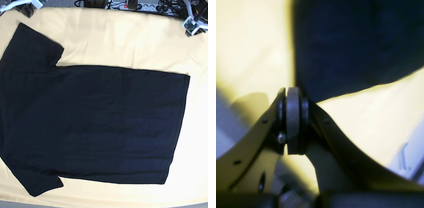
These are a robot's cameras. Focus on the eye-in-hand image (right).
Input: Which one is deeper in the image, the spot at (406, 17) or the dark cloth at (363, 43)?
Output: spot at (406, 17)
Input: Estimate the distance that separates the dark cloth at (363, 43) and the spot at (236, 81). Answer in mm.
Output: 184
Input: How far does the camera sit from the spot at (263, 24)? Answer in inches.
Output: 5.9
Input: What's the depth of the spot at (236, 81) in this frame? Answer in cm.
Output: 14.6
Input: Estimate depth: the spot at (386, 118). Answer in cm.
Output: 34.8
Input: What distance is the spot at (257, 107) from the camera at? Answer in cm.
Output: 16.8
